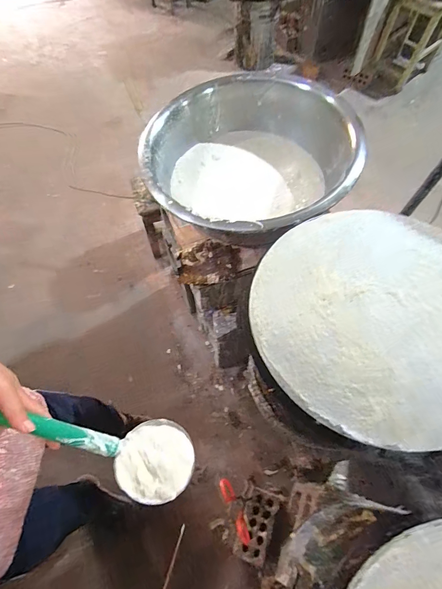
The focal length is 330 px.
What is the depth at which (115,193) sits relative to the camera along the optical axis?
176.2 cm

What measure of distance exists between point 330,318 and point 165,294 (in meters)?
1.057

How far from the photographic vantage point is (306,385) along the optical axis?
0.456 m

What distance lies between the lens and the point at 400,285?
51.3cm

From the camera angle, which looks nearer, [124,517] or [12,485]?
[12,485]

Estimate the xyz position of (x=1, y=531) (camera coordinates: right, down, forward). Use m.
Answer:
(-0.382, 0.412, 0.580)

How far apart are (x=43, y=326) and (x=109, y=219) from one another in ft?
2.053

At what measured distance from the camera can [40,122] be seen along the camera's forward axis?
2212mm

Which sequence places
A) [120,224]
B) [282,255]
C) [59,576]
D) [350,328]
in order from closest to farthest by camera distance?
[350,328] < [282,255] < [59,576] < [120,224]

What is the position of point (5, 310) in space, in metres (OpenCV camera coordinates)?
(-0.916, 0.069, 1.415)

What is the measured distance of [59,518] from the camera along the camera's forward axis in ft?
3.321

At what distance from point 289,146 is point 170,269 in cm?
79.0

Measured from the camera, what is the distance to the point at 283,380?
0.460m

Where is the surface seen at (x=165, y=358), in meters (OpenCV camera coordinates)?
(-0.222, 0.259, 1.343)

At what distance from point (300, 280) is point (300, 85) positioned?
59.9cm

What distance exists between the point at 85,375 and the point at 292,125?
3.846 ft

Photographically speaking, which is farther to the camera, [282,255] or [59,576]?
[59,576]

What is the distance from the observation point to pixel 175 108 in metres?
0.866

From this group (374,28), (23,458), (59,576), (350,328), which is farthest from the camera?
(374,28)

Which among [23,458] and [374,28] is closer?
[23,458]

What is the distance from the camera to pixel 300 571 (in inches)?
21.88

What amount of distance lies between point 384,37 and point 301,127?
1.836 meters

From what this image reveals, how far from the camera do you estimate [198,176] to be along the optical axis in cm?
91.4
